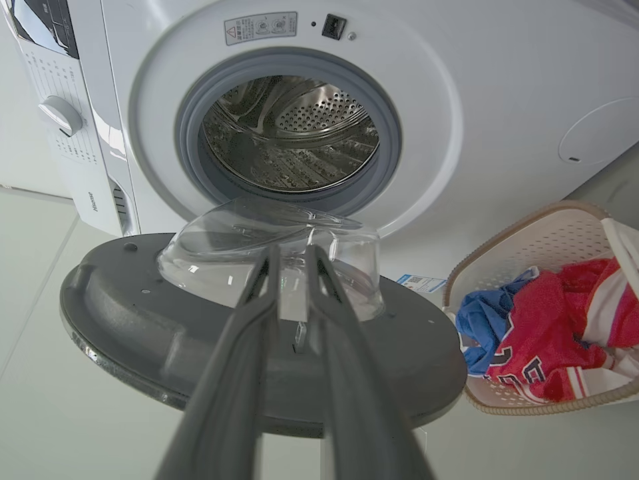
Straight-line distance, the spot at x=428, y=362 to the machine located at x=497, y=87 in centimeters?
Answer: The distance is about 32.1 centimeters.
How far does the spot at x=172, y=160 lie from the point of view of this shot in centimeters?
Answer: Close to 49.2 centimeters.
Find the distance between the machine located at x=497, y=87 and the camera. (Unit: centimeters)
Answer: I'd say 39.8 centimeters.
